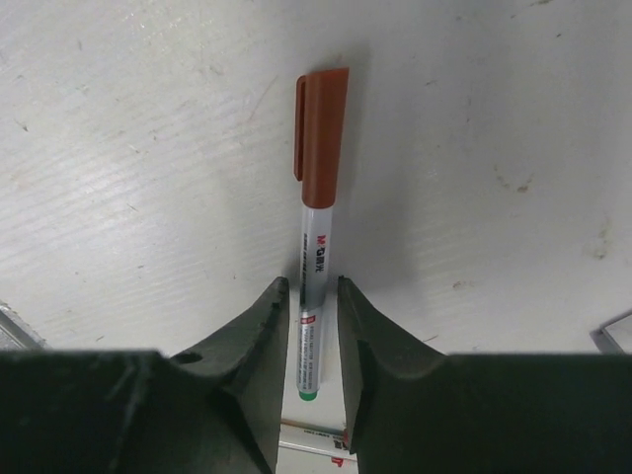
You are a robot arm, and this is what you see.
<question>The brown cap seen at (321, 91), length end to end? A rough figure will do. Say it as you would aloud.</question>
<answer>Four centimetres.</answer>
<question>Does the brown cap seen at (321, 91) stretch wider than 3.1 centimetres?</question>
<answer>No.</answer>
